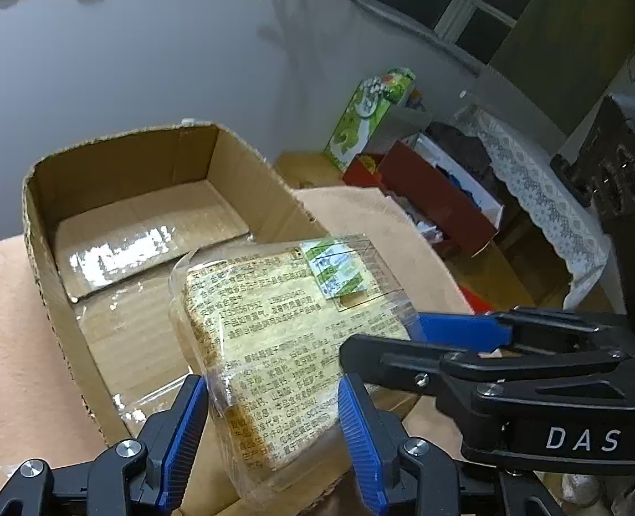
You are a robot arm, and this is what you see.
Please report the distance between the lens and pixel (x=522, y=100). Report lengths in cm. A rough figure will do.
Somewhere near 106 cm.
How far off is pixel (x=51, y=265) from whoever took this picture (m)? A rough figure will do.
0.17 m or so.
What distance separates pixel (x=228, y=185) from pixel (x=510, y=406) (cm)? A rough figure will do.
The distance is about 27 cm.
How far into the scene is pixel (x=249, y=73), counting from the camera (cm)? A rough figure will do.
It's about 61 cm away.
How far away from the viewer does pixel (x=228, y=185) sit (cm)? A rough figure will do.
Pixel (x=228, y=185) sits about 28 cm away.
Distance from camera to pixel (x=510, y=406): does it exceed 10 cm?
nope
